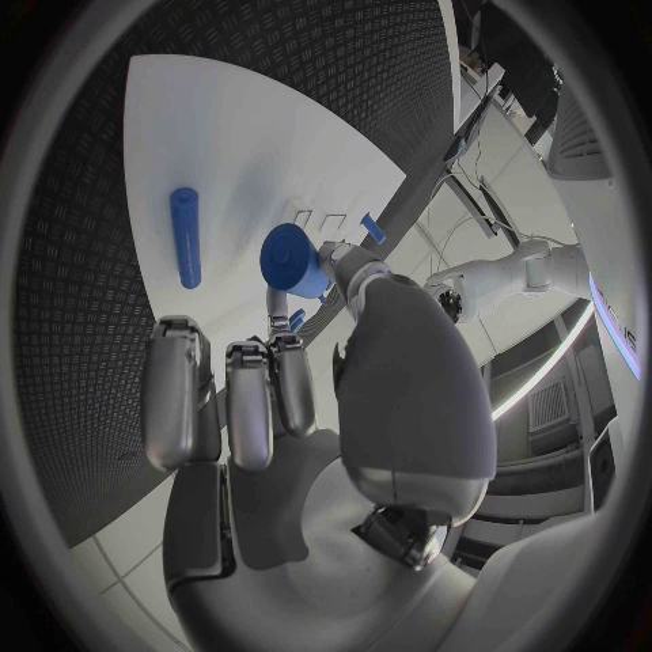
Estimate the real-world distance between the blue rod located at (186, 237) and the point at (443, 175). Roughly is fine.
Approximately 98 centimetres
Estimate the real-world distance between the point at (348, 223) and the point at (429, 162). Roughly is fine.
Approximately 32 centimetres
Estimate the real-world distance between the point at (170, 277) and the point at (336, 179). Roughly is fine.
Approximately 16 centimetres
Estimate the real-world distance between the point at (410, 270) and the point at (383, 165). Roughly is fine.
Approximately 136 centimetres
Range to the point at (410, 270)? Roughly is fine.
Approximately 137 centimetres
Please report the distance between the lens and the blue rod located at (186, 237). Roughly is fine.
Approximately 7 centimetres
Could you estimate how far the point at (336, 179) is from the camera? Roughly is fine.
Approximately 16 centimetres
